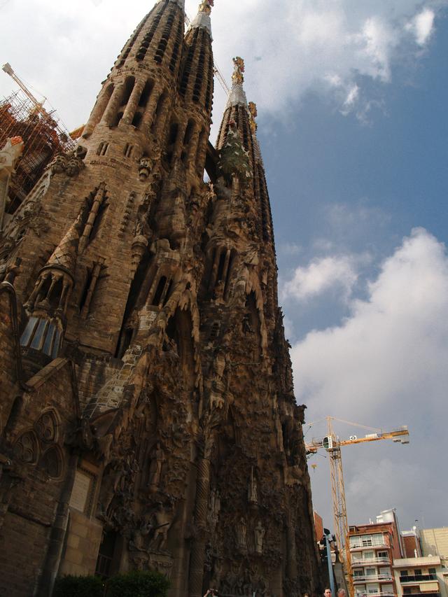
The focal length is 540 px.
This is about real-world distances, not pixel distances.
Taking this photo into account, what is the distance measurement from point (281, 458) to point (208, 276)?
878cm

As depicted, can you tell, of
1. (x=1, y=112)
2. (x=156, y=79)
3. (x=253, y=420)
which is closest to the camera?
(x=253, y=420)

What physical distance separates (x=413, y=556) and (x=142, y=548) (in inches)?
2083

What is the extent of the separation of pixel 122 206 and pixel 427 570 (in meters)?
44.4

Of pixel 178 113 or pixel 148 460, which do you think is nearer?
pixel 148 460

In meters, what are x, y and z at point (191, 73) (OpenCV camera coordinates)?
(-2.03, -14.04, 33.44)

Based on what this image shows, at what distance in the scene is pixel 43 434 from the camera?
35.4 ft

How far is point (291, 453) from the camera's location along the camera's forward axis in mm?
25812

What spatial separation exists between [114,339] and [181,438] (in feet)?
11.5

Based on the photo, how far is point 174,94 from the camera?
1096 inches

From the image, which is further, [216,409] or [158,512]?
[216,409]

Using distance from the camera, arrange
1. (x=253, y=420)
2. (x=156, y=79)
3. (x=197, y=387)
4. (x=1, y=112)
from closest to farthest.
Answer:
(x=197, y=387) → (x=253, y=420) → (x=156, y=79) → (x=1, y=112)

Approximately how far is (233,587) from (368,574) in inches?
1455

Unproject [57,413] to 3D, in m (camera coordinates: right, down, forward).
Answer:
(-3.48, 2.40, 11.20)

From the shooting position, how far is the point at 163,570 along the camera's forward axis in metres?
14.0

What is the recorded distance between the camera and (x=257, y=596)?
18.9m

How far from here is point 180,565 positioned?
14.7m

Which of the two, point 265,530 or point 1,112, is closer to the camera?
point 265,530

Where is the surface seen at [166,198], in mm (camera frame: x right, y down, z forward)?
(-2329, -4037, 21578)

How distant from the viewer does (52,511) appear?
10438 millimetres

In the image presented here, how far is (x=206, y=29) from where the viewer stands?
4100 centimetres

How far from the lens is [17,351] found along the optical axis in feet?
34.3

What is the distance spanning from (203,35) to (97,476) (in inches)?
1427
